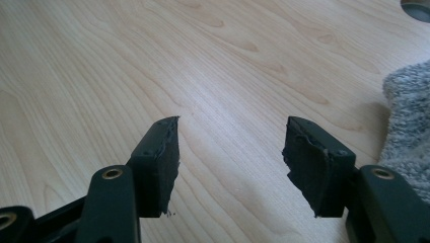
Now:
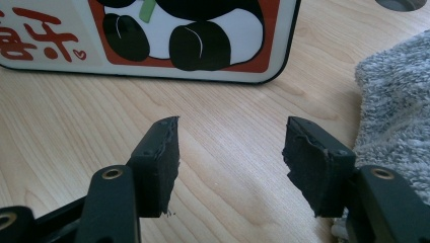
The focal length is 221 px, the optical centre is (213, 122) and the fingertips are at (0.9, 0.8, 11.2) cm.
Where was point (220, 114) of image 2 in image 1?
[242, 119]
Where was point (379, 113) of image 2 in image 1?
[410, 128]
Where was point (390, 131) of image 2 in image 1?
[423, 147]
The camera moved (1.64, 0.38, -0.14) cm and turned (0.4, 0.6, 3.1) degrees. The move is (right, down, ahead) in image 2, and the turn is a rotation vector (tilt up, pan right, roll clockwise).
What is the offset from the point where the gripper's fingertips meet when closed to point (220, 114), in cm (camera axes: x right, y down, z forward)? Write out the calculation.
Match in image 1: (242, 119)
Lens distortion: small
Without the rotation = (242, 119) rotated by (-0.4, -0.6, -3.1) degrees = (239, 119)
Parallax in x = 239 - 220 = 19 px
Pixels from centre = 239 - 213 = 26 px
Depth = (focal length · move right - pixels from centre · move ahead) / parallax = (221 · 1.64 - 26 · (-0.14)) / 19 = (362.44 - (-3.64)) / 19 = 366.08 / 19 = 19.3 cm
Right of the camera = (x - centre x) · depth / focal length = (220 - 213) · 19.3 / 221 = 0.6 cm
Down from the camera = (y - centre y) · depth / focal length = (114 - 122) · 19.3 / 221 = -0.7 cm
Offset = (right, down, depth) - fingertips = (0.6, -0.7, 19.3) - (0.9, 0.8, 11.2) = (-0.3, -1.5, 8.1) cm
Between the fingers? no
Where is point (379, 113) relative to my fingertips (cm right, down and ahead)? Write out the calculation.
Match in image 1: (410, 128)
Lens distortion: small
Without the rotation = (410, 128) rotated by (-0.4, -0.6, -3.1) degrees = (406, 119)
Parallax in x = 406 - 379 = 27 px
Pixels from centre = 406 - 213 = 193 px
Depth = (focal length · move right - pixels from centre · move ahead) / parallax = (221 · 1.64 - 193 · (-0.14)) / 27 = (362.44 - (-27.02)) / 27 = 389.46 / 27 = 14.4 cm
Right of the camera ≈ 11.0 cm
Down from the camera ≈ -0.5 cm
Offset = (right, down, depth) - fingertips = (11.0, -0.5, 14.4) - (0.9, 0.8, 11.2) = (10.1, -1.3, 3.2) cm
Between the fingers? no
